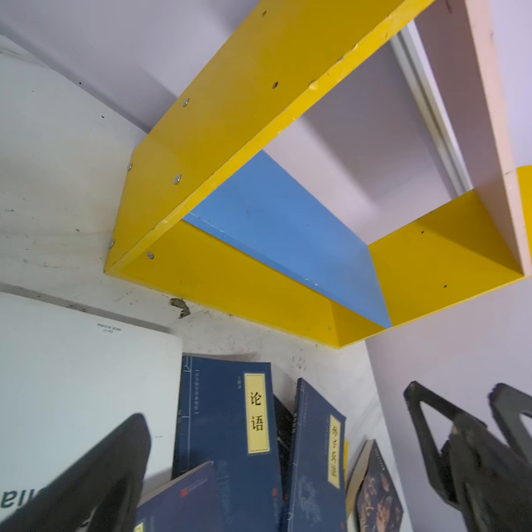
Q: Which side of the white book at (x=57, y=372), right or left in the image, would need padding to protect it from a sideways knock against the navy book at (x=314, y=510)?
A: right
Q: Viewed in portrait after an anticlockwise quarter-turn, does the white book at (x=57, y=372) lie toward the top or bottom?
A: bottom
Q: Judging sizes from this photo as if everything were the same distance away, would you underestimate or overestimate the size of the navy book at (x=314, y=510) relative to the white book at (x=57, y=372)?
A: underestimate
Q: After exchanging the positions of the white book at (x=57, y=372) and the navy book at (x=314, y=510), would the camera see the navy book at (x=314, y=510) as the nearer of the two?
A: yes
